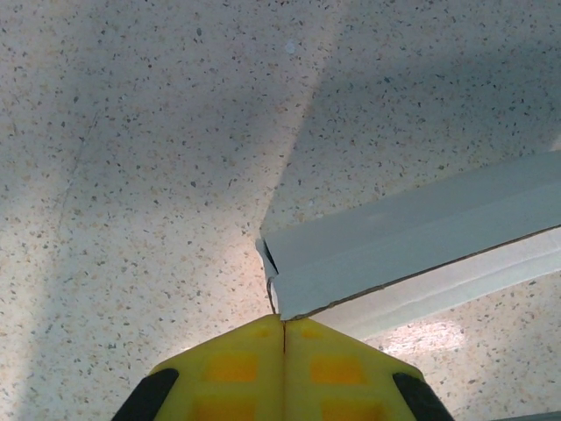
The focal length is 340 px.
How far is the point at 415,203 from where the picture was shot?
0.238 metres

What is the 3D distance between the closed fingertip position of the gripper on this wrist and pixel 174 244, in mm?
158

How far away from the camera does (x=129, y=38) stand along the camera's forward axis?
230mm

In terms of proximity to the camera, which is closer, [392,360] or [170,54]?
[392,360]

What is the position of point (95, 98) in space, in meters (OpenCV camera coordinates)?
(-0.125, -0.075, 0.229)

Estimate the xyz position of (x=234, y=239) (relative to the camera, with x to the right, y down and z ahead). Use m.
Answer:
(-0.032, 0.020, 0.235)

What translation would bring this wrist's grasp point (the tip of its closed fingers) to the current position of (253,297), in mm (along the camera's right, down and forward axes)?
(-20, 26, 143)

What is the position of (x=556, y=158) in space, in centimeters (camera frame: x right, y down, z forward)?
(19.9, -3.7, 24.4)

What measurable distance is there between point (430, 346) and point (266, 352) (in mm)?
217

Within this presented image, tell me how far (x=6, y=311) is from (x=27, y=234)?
0.053 metres

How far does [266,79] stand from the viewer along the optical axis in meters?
0.237

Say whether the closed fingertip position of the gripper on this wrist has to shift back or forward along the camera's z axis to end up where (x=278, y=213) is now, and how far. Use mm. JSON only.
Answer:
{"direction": "forward", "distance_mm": 144}

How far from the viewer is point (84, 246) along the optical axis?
22.8 cm

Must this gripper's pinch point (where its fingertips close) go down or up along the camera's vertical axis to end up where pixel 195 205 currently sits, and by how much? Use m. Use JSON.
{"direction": "up", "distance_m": 0.037}

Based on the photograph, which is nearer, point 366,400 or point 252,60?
point 366,400

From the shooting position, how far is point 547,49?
253 mm

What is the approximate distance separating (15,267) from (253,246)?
15.9cm

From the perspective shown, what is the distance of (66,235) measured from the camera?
0.744 ft

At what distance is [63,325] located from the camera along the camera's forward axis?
22.6 centimetres

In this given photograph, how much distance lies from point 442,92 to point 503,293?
0.505 feet

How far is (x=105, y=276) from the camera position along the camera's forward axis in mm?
229

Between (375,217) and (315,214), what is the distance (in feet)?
0.138

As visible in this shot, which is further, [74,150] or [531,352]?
[531,352]

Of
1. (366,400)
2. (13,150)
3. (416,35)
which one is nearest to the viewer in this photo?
(366,400)

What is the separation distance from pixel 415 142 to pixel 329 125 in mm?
64

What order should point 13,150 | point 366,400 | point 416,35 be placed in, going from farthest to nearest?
point 416,35 > point 13,150 > point 366,400

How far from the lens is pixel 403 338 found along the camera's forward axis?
0.243 metres
